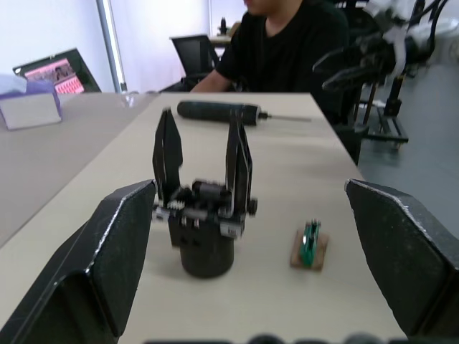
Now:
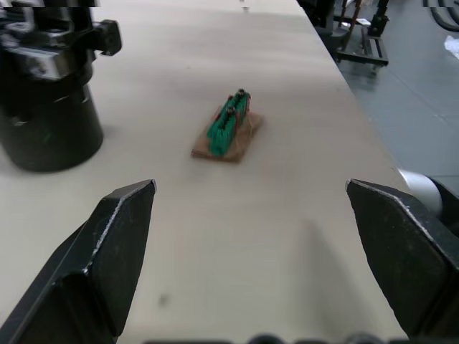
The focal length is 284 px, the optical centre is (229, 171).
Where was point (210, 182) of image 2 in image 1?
[306, 284]
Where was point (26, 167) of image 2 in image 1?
[196, 275]
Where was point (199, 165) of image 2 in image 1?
[295, 272]
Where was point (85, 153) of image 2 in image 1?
[228, 266]
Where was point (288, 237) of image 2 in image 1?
[361, 321]
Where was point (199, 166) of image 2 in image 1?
[296, 273]
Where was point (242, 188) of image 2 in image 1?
[326, 288]
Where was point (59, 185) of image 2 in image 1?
[216, 287]
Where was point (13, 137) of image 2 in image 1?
[200, 261]
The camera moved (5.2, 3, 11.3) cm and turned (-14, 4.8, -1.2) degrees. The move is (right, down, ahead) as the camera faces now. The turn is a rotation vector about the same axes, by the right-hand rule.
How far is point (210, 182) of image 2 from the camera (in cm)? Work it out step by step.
Same point in image 1: (306, 284)
Lens distortion: small
With the camera's turn undone = (306, 284) rotated by (14, -4.8, 1.2) degrees = (275, 209)
Parallax in x = 275 - 210 = 65 px
Pixels from centre = 275 - 229 = 46 px
Depth = (focal length * move right - pixels from centre * move ahead) / parallax = (284 * 5.2 - 46 * 11.3) / 65 = (1476.8 - 519.8) / 65 = 957 / 65 = 14.7 cm
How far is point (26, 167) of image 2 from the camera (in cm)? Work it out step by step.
Same point in image 1: (196, 275)
Lens distortion: small
With the camera's turn undone = (196, 275) rotated by (14, -4.8, 1.2) degrees = (173, 201)
Parallax in x = 173 - 26 = 147 px
Pixels from centre = 173 - 229 = -56 px
Depth = (focal length * move right - pixels from centre * move ahead) / parallax = (284 * 5.2 - (-56) * 11.3) / 147 = (1476.8 - (-632.8)) / 147 = 2109.6 / 147 = 14.4 cm
